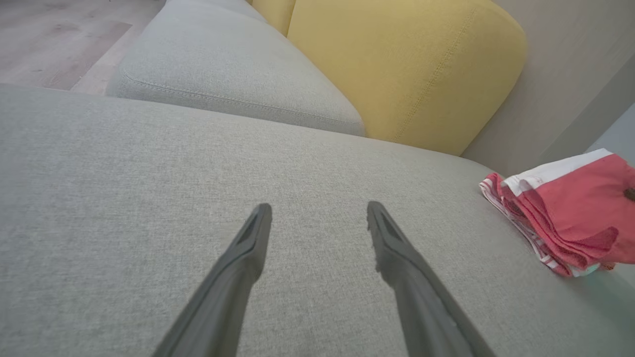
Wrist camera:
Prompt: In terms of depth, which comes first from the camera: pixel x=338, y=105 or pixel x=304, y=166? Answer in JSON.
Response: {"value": "pixel x=304, y=166"}

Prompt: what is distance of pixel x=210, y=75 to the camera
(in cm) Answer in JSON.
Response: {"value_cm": 46.5}

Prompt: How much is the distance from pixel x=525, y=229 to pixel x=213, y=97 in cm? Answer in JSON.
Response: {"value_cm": 54.7}

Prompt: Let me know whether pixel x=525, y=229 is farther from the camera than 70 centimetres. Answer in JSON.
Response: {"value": false}

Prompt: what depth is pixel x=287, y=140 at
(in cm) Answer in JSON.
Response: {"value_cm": 31.3}

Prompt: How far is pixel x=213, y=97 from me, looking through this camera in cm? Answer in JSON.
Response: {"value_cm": 44.9}

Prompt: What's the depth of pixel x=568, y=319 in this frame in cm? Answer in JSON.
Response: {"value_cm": 23.4}

